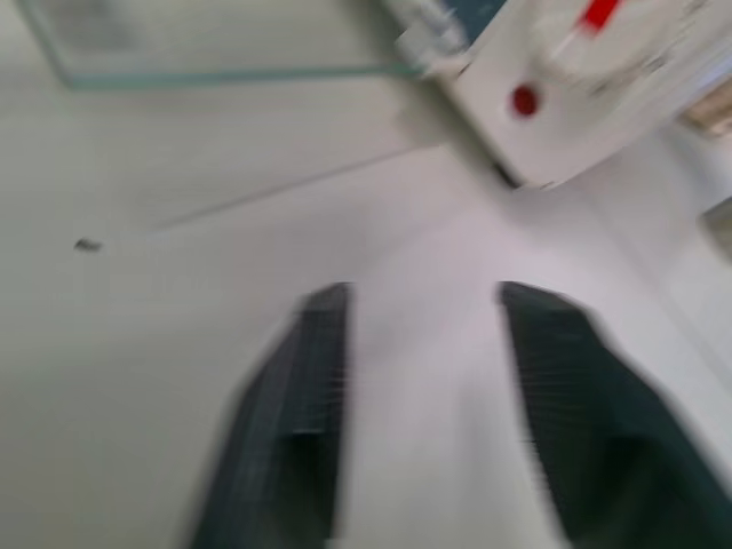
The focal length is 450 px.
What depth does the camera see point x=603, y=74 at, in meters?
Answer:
0.158 meters.
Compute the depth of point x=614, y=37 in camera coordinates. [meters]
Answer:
0.148 meters.
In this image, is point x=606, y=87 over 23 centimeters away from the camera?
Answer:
No.
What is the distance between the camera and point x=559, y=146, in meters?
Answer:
0.189 meters.
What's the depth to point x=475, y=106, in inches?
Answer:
7.6 inches.
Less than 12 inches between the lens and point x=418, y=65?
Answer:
Yes.
